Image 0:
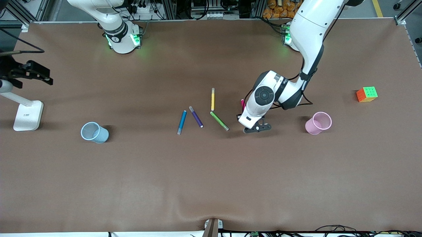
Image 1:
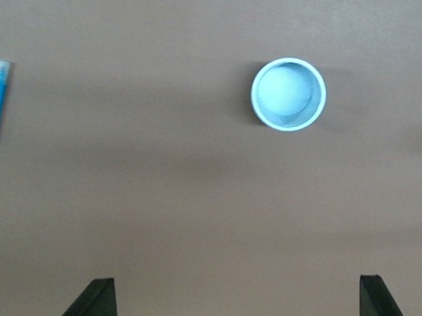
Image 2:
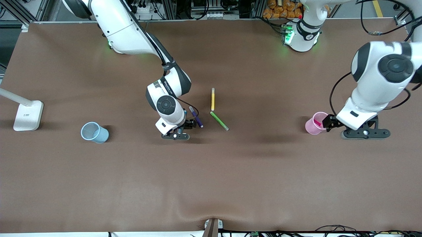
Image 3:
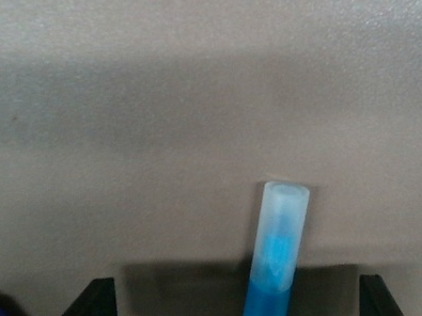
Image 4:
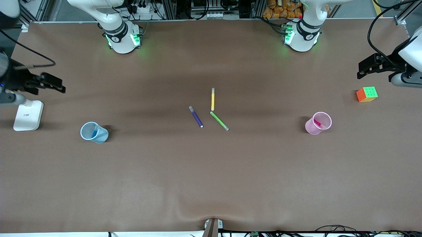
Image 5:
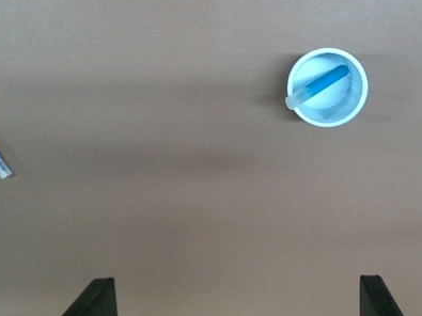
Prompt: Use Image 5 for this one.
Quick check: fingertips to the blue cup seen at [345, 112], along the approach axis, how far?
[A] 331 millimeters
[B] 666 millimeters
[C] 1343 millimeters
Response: A

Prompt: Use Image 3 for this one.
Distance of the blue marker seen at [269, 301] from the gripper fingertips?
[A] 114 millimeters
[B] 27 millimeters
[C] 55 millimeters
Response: B

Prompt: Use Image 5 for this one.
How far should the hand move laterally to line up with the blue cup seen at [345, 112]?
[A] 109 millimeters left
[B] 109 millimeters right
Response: B

